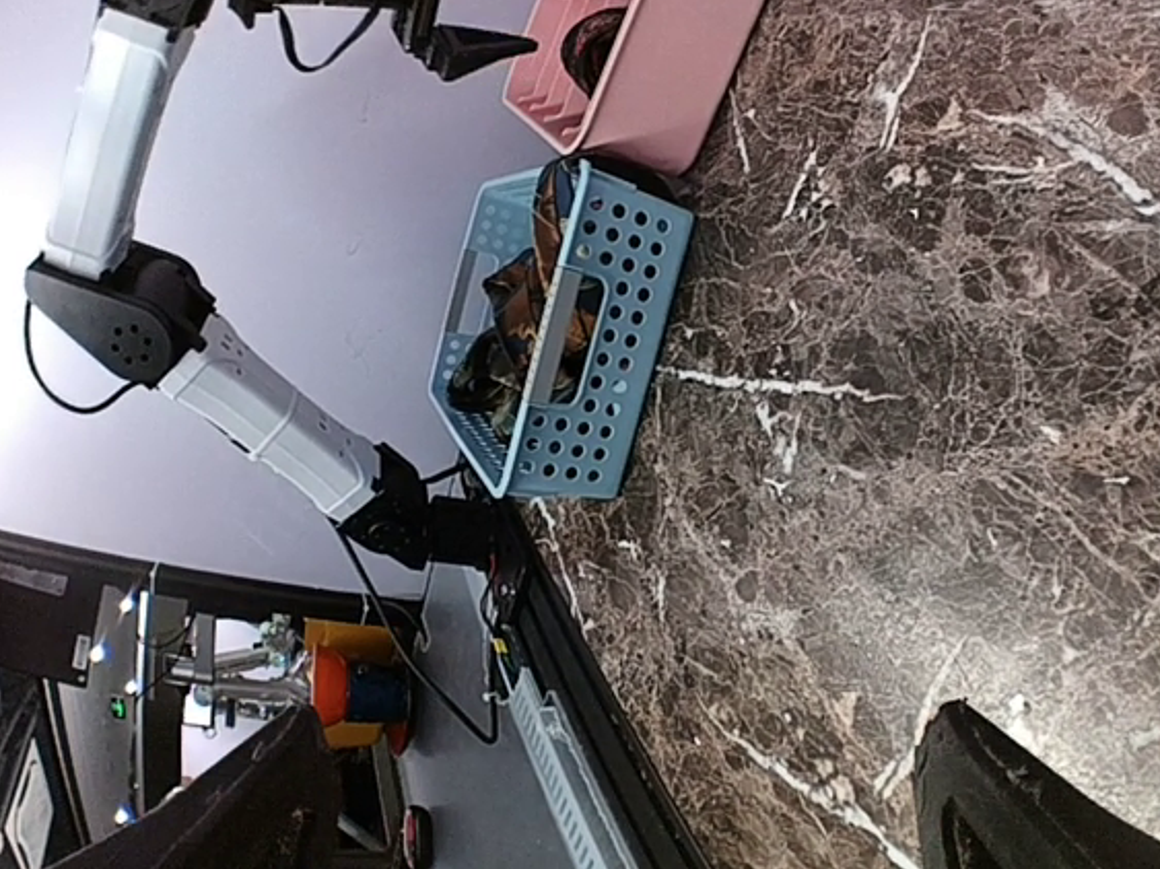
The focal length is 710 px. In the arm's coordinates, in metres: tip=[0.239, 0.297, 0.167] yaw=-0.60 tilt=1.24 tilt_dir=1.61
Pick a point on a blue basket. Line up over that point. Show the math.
Blue basket: at (627, 239)
Spot straight below the gripper: (1097, 677)
Offset right in the picture ≈ -0.202 m
Offset up in the picture ≈ 0.262 m
Picture right, in the arm's axes = (cos(yaw), sin(yaw)) = (cos(-0.60), sin(-0.60)) = (0.825, -0.565)
Picture up, in the arm's axes = (-sin(yaw), cos(yaw)) = (0.565, 0.825)
Move = offset right * picture right + offset up * picture up = -0.202 * (0.825, -0.565) + 0.262 * (0.565, 0.825) = (-0.019, 0.330) m
Goal = tip + move = (0.239, 0.297) + (-0.019, 0.330) = (0.220, 0.627) m
Length of the move = sqrt((-0.019)^2 + 0.330^2) = 0.331 m
Lined up before the move (within 0.02 m)? 0.331 >= 0.02, so no
